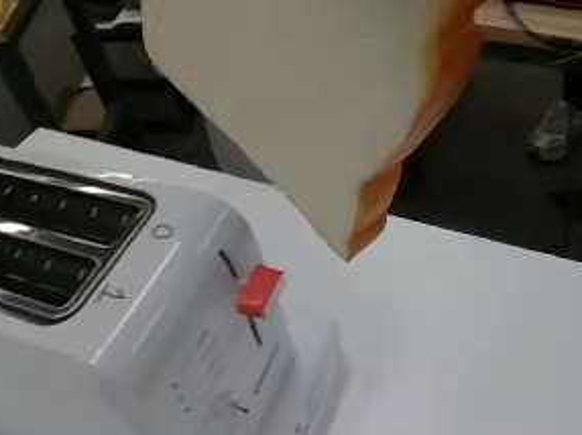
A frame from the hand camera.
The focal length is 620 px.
The Euclidean distance from the lever at column 259, row 291 to the surface at column 17, row 383 measures 15.0 centimetres.
Looking through the camera, the surface at column 418, row 202 is about 185.0 centimetres away.
Looking through the camera, the lever at column 259, row 291 is about 38.6 centimetres away.
The z-distance from the camera to the surface at column 410, row 192 is 188.4 centimetres.
In camera coordinates, the surface at column 17, row 383 has a depth of 36.7 centimetres.
